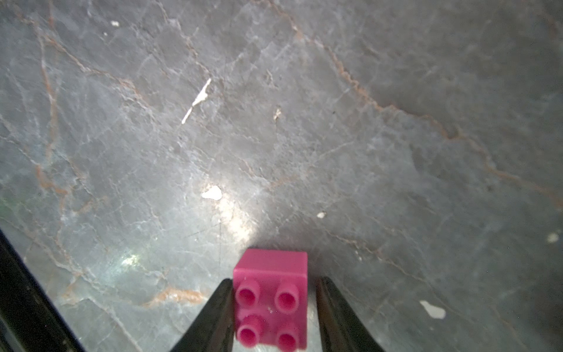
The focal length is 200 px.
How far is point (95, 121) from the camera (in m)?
0.11
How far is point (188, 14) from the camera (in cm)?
9.6
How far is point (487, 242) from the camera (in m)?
0.08
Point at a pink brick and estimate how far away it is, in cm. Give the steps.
Pixel: (268, 273)
Edge pixels: (235, 300), (307, 300)
Size in pixels = 307 - 235 = 72 px
Real size ≈ 3.0 cm
Depth = focal length · real size / size in pixels = 200 · 3.0 / 72 = 8.3 cm
